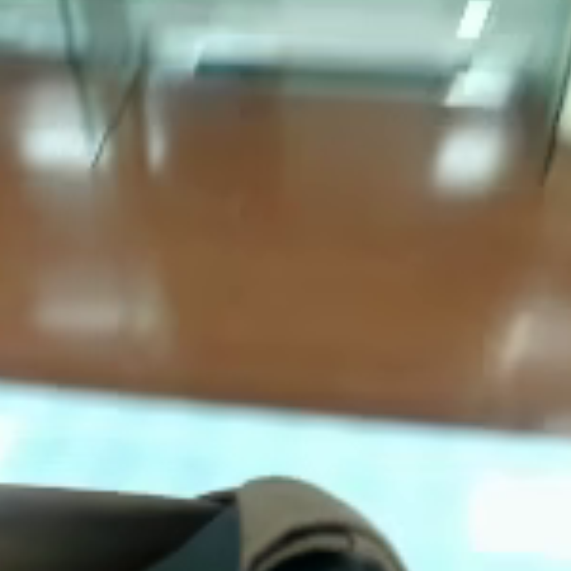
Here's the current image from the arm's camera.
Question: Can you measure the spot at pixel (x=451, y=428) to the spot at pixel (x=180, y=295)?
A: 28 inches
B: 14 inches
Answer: B

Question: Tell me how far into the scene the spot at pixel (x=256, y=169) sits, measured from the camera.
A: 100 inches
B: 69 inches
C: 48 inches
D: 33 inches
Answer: C

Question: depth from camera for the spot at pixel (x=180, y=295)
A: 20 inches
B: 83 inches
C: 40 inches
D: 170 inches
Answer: C

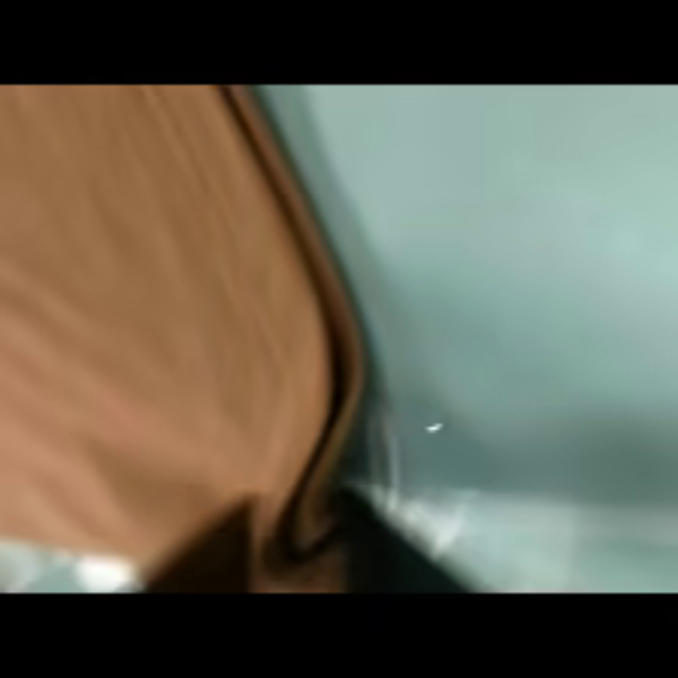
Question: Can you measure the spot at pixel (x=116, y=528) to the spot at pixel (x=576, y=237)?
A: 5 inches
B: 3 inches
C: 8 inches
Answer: C

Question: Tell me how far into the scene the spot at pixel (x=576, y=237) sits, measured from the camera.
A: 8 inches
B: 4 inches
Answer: B

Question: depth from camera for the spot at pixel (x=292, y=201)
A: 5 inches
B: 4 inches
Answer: A

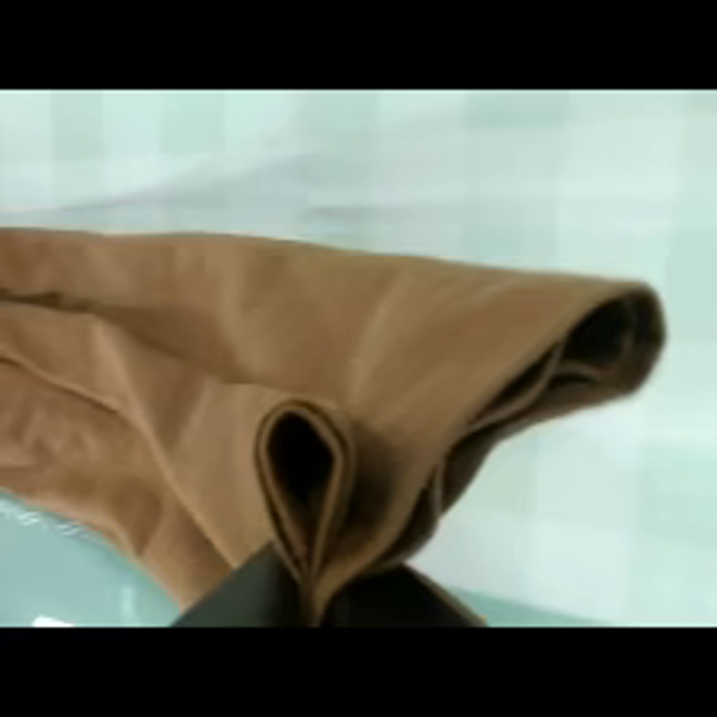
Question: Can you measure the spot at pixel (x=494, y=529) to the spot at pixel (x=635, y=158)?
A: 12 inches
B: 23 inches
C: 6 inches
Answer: C

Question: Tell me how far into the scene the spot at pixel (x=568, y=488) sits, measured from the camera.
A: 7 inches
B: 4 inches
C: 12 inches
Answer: C

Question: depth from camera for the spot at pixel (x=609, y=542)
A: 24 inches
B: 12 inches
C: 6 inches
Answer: B

